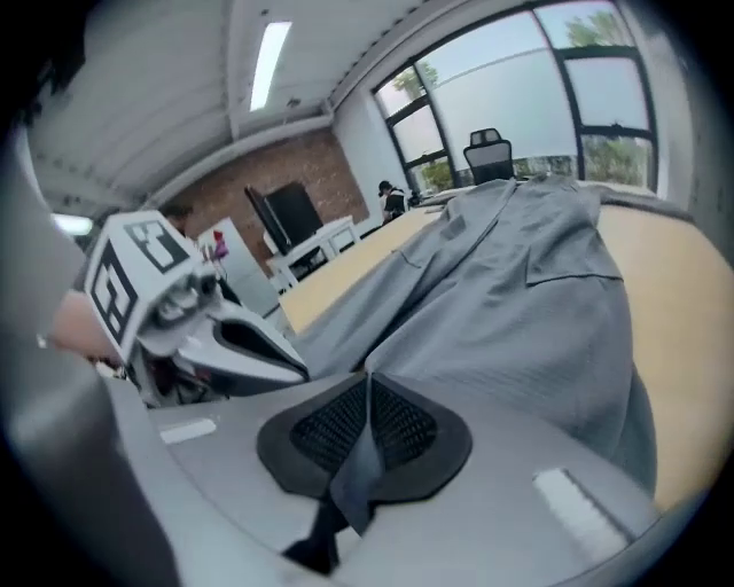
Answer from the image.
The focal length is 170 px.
Euclidean distance the spot at pixel (307, 224) to the brick wall at (276, 173) (cm) = 218
the spot at pixel (340, 333)-to-brick wall at (276, 173) depth gap (cm) = 225
Euclidean the spot at pixel (383, 131)–the spot at pixel (333, 289) (cm) = 325
depth reading for the spot at pixel (383, 131) (cm) = 228
more distant of the spot at pixel (333, 289) / the spot at pixel (317, 326) = spot at pixel (333, 289)
sensor-to-spot at pixel (376, 156) distance (cm) = 261
